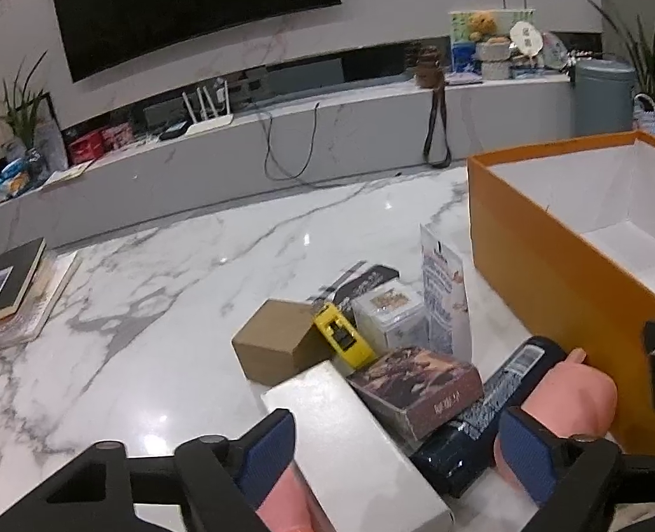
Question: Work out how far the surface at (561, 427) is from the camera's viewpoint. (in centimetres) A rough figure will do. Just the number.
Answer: 22

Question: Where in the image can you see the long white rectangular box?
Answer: (353, 455)

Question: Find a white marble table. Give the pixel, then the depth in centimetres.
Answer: (140, 325), 50 cm

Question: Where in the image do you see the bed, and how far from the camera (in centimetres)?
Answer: no bed visible

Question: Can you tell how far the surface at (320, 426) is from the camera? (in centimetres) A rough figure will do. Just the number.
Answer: 29

